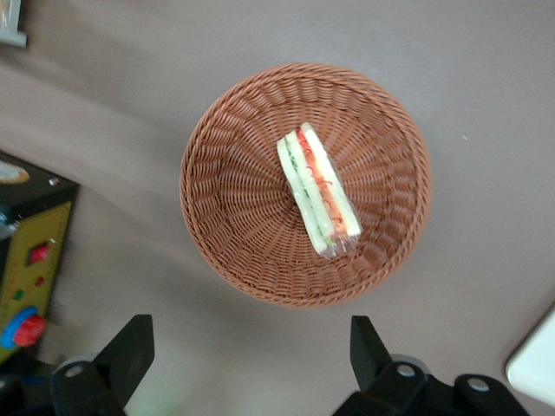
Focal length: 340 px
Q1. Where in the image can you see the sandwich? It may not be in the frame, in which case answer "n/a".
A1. <318, 193>

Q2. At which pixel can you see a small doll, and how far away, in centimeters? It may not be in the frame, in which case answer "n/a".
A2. n/a

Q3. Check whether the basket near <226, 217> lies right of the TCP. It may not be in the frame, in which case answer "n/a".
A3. no

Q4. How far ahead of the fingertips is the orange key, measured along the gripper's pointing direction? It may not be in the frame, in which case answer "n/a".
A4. n/a

